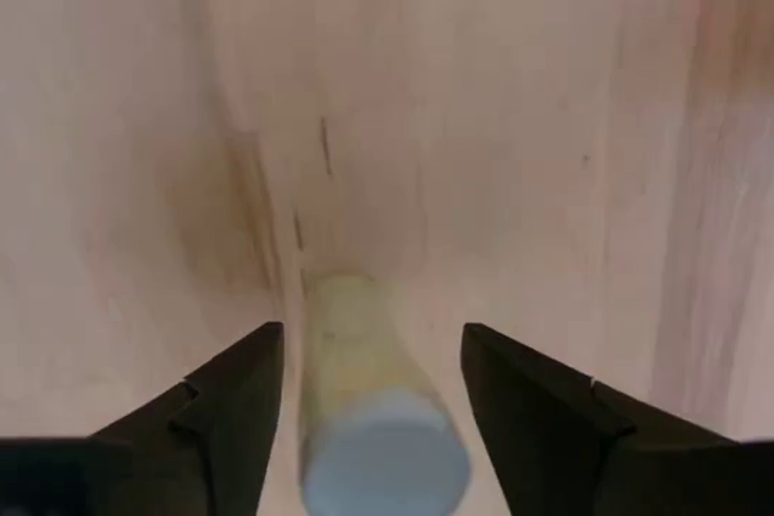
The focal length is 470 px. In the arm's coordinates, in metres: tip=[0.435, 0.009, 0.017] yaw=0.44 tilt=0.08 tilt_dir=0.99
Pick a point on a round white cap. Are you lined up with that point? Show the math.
Round white cap: pixel (371, 416)
Spot straight below the gripper: (379, 340)
Gap right in the image ≈ -0.008 m
Gap up in the image ≈ 0.011 m (measured in the arm's xy plane; from this camera angle, the point appears below the landing spot)
Image right, in the arm's axes = (cos(yaw), sin(yaw)) = (cos(0.44), sin(0.44)) = (0.905, 0.426)
Image up, in the arm's axes = (-sin(yaw), cos(yaw)) = (-0.426, 0.905)
Move = gap right × image right + gap up × image up = -0.008 × (0.905, 0.426) + 0.011 × (-0.426, 0.905) = (-0.012, 0.007) m
New position = tip + move = (0.435, 0.009) + (-0.012, 0.007) = (0.423, 0.016) m
Length of the move = √((-0.012)² + 0.007²) = 0.014 m
Lined up (within 0.02 m)? 0.014 < 0.02, so yes
